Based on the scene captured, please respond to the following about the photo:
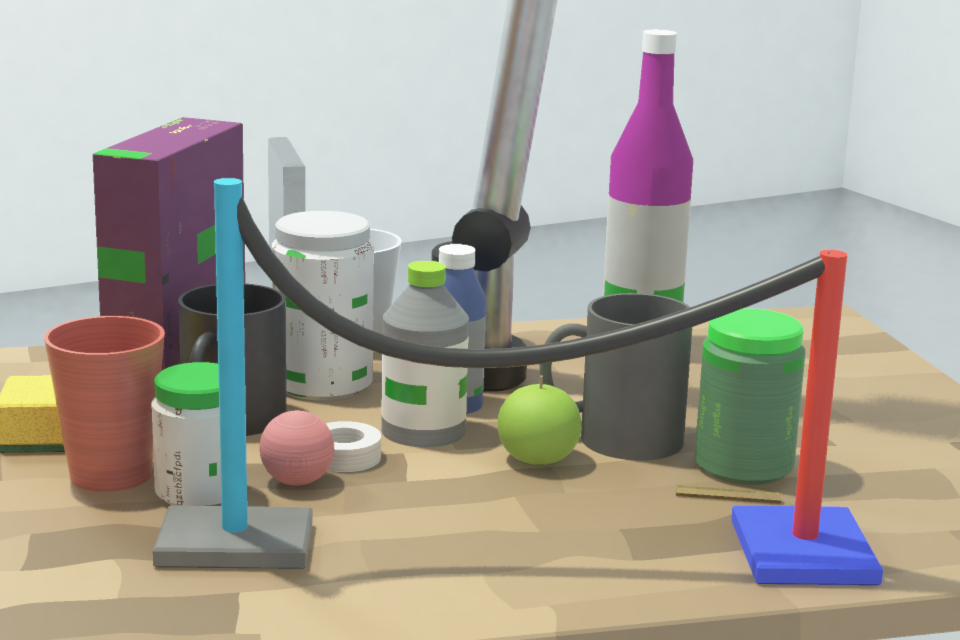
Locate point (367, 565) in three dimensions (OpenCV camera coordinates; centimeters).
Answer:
(-7.7, 16.9, 114.1)

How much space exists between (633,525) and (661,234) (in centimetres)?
37.7

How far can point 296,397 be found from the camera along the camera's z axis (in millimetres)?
1435

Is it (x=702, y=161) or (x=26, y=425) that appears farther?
(x=702, y=161)

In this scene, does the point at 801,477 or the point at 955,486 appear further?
the point at 955,486

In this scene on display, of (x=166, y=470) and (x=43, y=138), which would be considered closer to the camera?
(x=166, y=470)

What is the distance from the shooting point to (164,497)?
121.6 cm

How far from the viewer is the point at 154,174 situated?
1.349 meters

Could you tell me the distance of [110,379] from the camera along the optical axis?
1.203 metres

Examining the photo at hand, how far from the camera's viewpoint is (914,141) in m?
5.028

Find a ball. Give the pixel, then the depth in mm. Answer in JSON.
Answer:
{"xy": [297, 448], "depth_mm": 1231}

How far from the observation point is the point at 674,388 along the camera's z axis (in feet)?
4.323

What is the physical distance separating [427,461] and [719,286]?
3.041m

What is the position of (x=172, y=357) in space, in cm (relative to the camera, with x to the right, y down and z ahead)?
(-26.2, 3.2, 141.2)

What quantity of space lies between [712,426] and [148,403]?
16.94 inches

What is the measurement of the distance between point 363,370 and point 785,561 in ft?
1.480

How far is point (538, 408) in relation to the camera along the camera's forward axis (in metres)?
1.282

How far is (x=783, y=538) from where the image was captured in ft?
3.824
